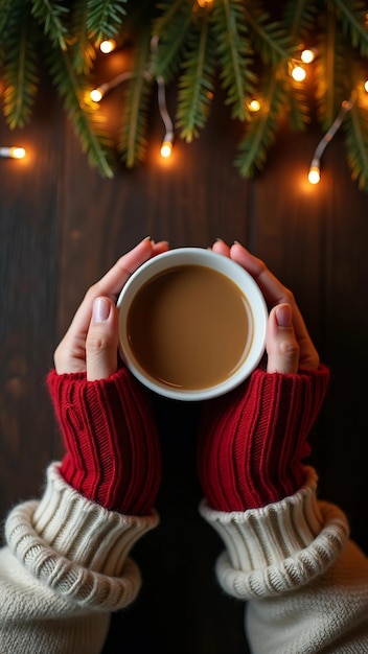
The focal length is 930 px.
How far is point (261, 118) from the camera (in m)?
0.667
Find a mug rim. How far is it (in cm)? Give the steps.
Pixel: (228, 273)
Edge pixels: (178, 248), (214, 396)
Span in pixels = √((214 − 178)² + (396 − 248)²) = 152 px
Actual span ≈ 10.0 cm
Distance from the camera = focal length × actual span ÷ span in pixels = 930 × 10.0 ÷ 152 = 61.2 cm
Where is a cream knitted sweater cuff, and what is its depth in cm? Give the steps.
Pixel: (77, 545)
Edge pixels: (18, 506), (139, 587)
Span in pixels = √((139 − 18)² + (587 − 506)²) = 146 px
Actual span ≈ 9.6 cm
Distance from the camera = focal length × actual span ÷ span in pixels = 930 × 9.6 ÷ 146 = 61.2 cm
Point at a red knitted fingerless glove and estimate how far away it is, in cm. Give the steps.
Pixel: (258, 439)
Edge pixels: (212, 507), (320, 366)
Span in pixels = √((320 − 212)² + (507 − 366)²) = 178 px
Actual span ≈ 11.8 cm
Distance from the camera = focal length × actual span ÷ span in pixels = 930 × 11.8 ÷ 178 = 61.7 cm
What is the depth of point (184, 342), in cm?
62.7
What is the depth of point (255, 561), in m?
0.626
